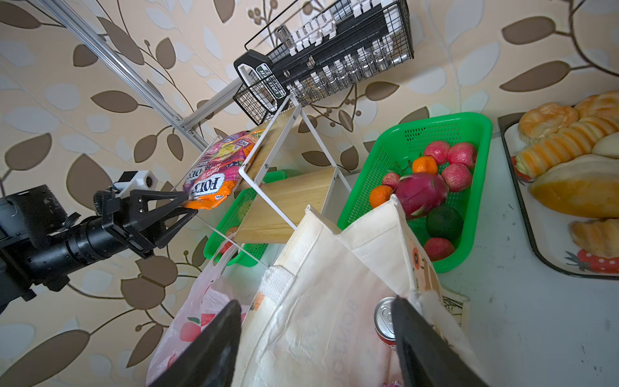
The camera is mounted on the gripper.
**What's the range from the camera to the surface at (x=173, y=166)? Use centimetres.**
82.0

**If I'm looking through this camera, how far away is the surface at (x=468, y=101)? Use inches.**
20.8

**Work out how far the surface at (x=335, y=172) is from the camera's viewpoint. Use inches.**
21.2

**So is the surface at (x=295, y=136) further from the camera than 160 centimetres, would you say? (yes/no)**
no

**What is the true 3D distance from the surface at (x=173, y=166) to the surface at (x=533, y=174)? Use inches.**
41.0

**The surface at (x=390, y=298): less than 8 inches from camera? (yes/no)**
no

